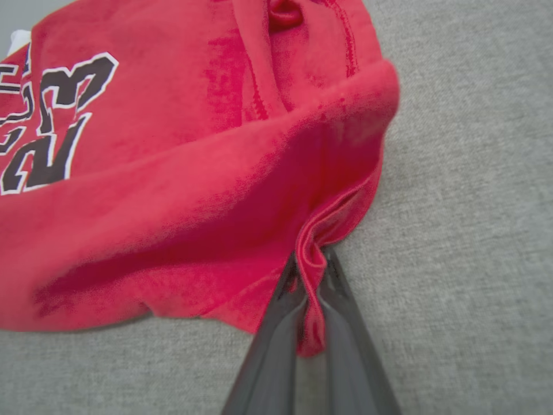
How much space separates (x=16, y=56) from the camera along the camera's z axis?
23.0cm

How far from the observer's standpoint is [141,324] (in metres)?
0.105

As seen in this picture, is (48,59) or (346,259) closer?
(346,259)

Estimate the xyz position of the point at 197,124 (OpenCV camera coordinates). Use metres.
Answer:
(-0.034, -0.035, 0.130)

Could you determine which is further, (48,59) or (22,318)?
(48,59)

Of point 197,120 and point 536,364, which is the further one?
point 197,120

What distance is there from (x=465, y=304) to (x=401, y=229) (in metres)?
0.027

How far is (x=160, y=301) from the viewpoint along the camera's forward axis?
0.101 meters

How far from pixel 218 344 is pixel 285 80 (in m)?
0.111

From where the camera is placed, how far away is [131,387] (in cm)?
9.4

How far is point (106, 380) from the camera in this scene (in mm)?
99

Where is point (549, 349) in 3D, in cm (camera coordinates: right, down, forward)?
(6.7, 3.4, 5.8)

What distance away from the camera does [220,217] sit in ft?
0.282

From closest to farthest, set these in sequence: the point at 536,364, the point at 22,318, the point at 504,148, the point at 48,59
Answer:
1. the point at 536,364
2. the point at 504,148
3. the point at 22,318
4. the point at 48,59

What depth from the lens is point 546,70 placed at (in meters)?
0.090

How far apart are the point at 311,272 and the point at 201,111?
88 mm

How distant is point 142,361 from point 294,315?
61mm

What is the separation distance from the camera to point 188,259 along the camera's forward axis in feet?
0.327

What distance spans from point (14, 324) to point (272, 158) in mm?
132

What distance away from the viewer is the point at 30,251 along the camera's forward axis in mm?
122

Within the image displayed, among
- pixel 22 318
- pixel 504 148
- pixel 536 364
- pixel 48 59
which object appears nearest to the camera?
pixel 536 364

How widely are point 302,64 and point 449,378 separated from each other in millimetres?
133

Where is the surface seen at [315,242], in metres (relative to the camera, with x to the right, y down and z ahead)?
(0.013, 0.011, 0.090)
